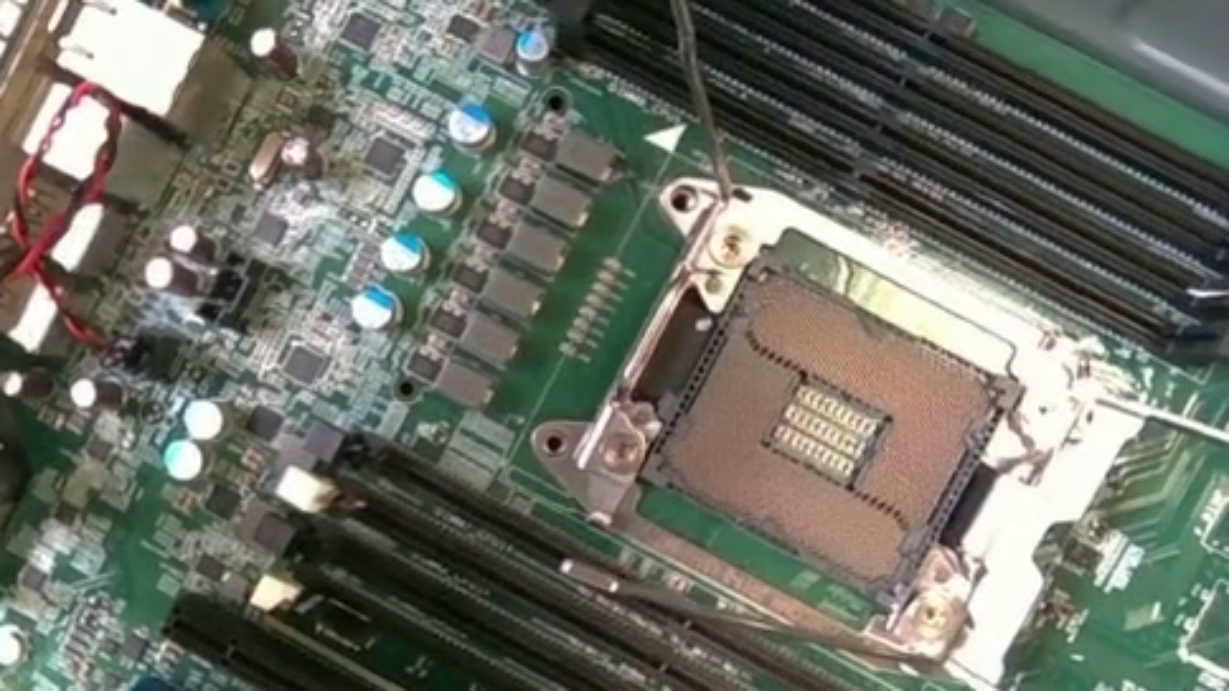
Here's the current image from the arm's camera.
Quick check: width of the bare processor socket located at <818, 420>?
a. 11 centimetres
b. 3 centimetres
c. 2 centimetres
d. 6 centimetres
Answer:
d. 6 centimetres
